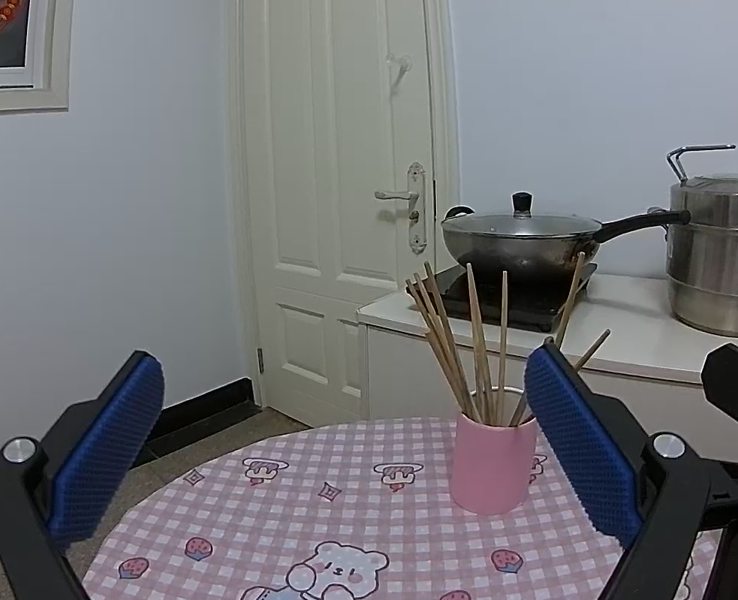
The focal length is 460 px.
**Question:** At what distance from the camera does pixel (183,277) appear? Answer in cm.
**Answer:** 167.1

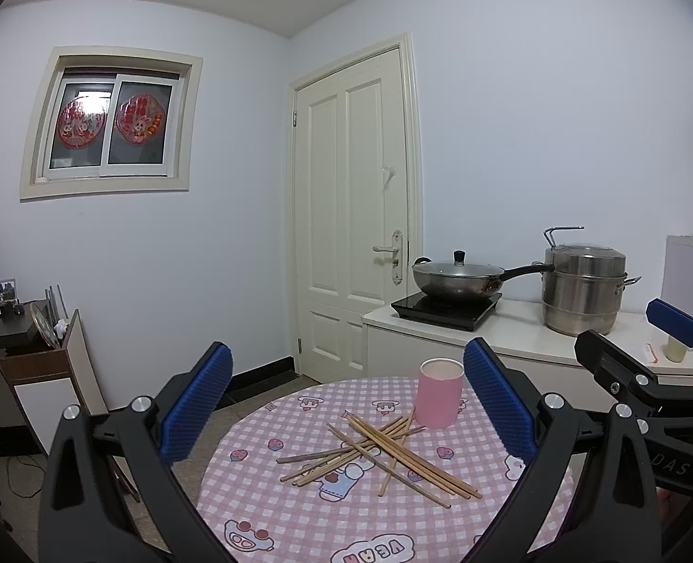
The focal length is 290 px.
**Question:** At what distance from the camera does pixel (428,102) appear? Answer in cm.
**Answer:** 108.6

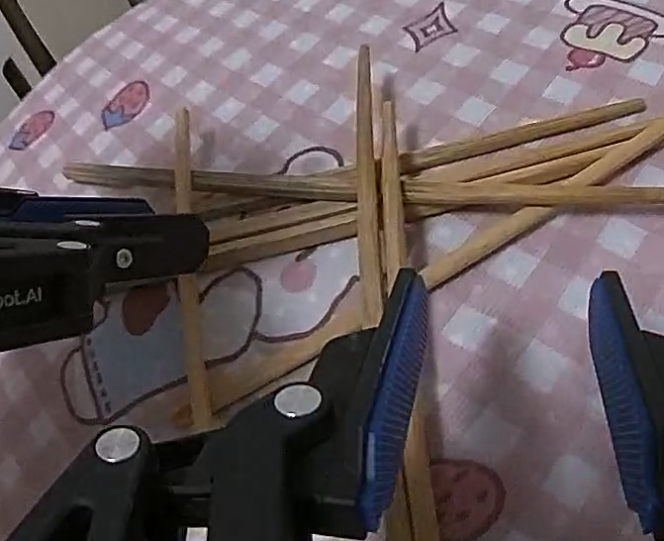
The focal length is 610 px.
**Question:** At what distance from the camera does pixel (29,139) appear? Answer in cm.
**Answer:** 29.5

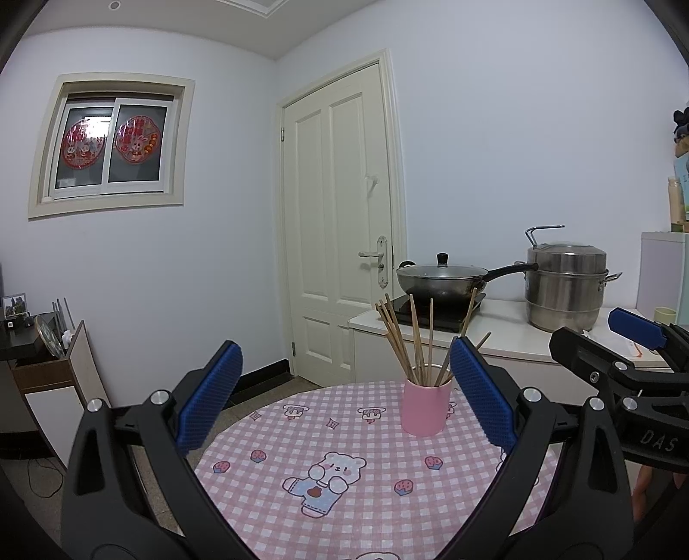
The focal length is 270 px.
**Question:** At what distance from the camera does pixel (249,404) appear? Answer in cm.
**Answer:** 147.7

